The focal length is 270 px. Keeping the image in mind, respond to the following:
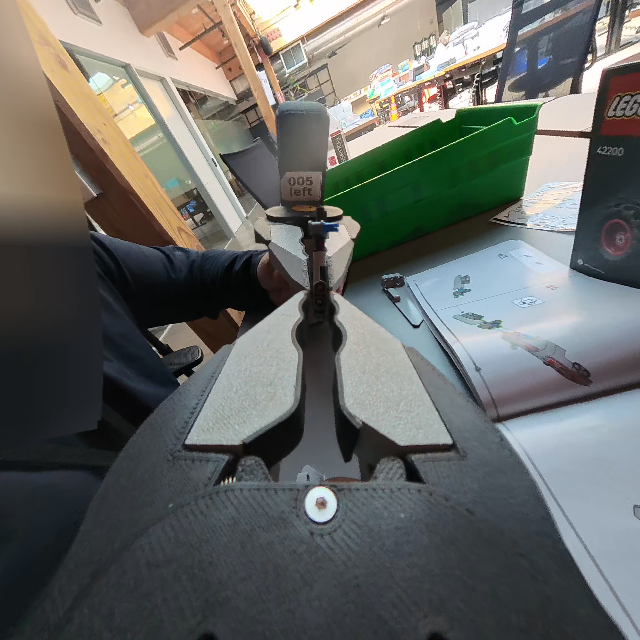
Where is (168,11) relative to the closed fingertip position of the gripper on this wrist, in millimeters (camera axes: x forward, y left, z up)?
(3265, 1923, 3908)

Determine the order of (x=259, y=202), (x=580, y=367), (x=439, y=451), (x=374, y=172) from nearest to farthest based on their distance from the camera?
(x=439, y=451) → (x=580, y=367) → (x=374, y=172) → (x=259, y=202)

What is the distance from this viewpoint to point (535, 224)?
30.5cm

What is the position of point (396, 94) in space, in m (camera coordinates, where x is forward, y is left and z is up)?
(4.621, -1.311, 3.887)

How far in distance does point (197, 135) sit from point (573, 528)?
555.1 centimetres

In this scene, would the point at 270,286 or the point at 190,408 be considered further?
the point at 270,286

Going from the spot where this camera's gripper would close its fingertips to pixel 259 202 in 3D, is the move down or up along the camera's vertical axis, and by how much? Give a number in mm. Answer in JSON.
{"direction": "up", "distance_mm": 504}

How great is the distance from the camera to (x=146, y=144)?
382.9 cm

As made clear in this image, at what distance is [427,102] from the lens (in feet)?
13.866

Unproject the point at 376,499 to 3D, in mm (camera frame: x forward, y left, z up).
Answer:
(51, -11, -34)

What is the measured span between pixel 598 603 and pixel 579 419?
144 mm

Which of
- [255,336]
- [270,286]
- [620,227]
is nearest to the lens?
[255,336]

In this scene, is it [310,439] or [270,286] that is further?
[270,286]

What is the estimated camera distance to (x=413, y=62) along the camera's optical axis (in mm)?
4853

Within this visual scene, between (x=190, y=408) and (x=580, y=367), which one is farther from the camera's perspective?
(x=580, y=367)

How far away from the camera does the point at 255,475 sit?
57 millimetres

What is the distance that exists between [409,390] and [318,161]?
0.238 m

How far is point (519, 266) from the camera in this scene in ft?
0.860

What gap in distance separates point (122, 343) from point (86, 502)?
0.163 metres

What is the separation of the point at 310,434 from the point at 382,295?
0.179 m

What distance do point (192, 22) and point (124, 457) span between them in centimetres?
686.3

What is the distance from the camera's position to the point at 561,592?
4.3 centimetres

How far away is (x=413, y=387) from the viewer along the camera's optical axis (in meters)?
0.080

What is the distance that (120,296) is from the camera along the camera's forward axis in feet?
1.185

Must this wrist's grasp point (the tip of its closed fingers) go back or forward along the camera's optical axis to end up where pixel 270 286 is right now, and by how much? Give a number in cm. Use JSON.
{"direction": "forward", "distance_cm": 18.1}

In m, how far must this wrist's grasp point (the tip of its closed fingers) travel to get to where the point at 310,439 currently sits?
0.123

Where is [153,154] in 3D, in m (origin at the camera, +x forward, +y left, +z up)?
(3.911, 2.430, 2.411)
